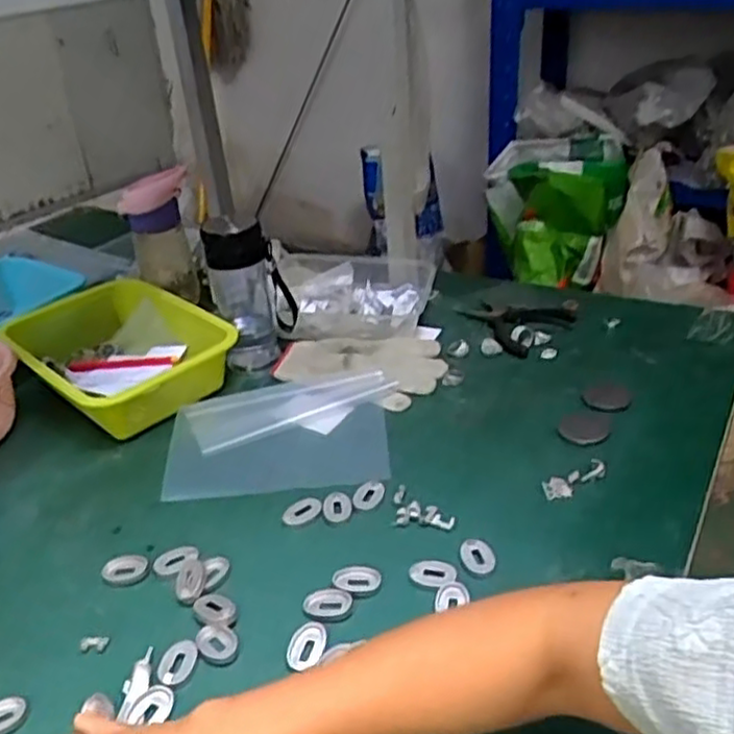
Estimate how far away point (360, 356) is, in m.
0.88
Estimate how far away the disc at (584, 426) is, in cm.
74.9
